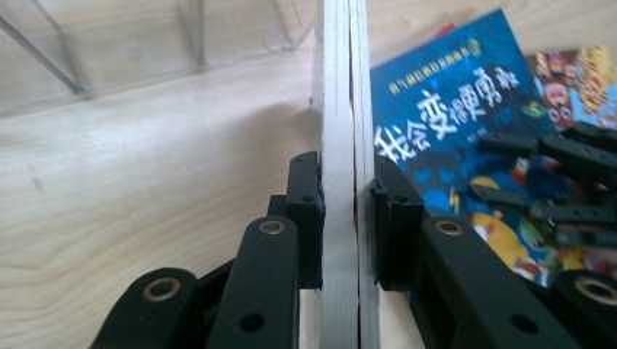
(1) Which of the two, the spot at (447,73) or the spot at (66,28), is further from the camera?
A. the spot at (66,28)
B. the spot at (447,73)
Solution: B.
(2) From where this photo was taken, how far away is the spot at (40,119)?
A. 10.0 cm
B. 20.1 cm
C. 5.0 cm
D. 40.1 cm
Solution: B.
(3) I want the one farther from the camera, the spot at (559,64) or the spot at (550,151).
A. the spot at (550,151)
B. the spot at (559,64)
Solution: B.
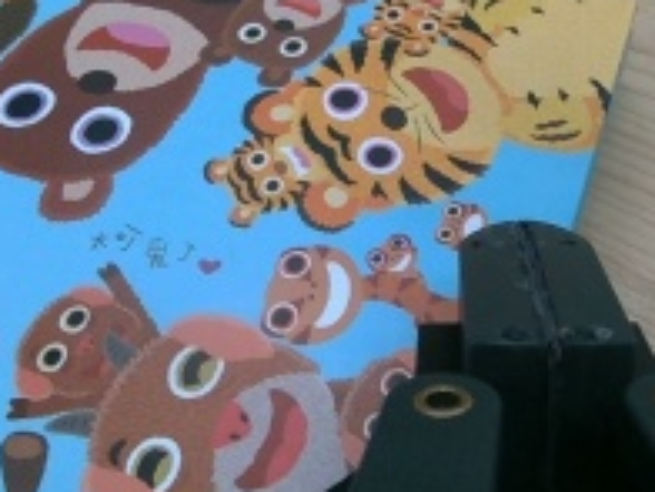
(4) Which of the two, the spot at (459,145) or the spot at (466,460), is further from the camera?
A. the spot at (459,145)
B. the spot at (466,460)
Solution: A.
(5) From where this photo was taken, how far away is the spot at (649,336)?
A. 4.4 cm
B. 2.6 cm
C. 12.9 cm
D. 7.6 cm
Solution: C.
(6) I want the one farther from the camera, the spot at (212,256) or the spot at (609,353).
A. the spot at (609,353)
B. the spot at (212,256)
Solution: B.
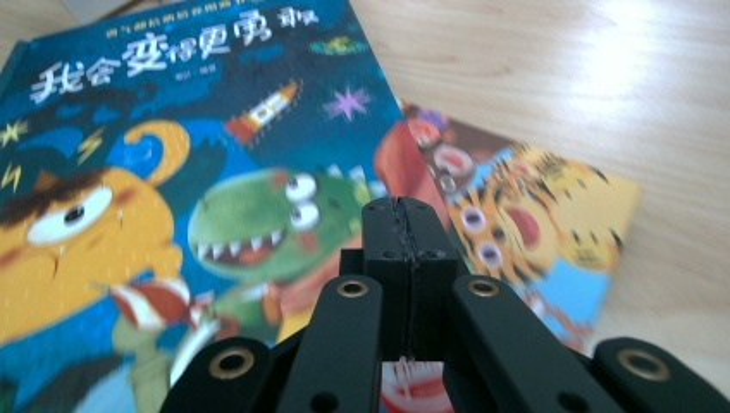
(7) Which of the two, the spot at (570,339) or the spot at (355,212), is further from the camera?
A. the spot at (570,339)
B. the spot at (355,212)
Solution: B.
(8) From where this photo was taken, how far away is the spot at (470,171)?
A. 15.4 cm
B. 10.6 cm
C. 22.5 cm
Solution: A.
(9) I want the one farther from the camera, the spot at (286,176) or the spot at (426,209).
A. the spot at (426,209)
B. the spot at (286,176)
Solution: B.
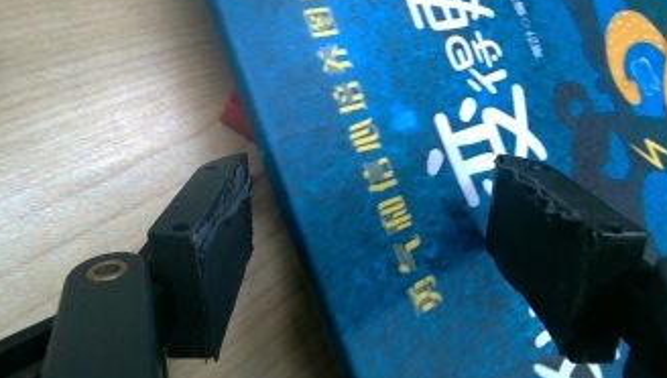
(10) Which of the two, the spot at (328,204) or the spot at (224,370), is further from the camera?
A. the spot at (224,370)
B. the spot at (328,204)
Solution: A.
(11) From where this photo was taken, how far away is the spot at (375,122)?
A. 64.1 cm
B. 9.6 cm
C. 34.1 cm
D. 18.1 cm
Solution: B.
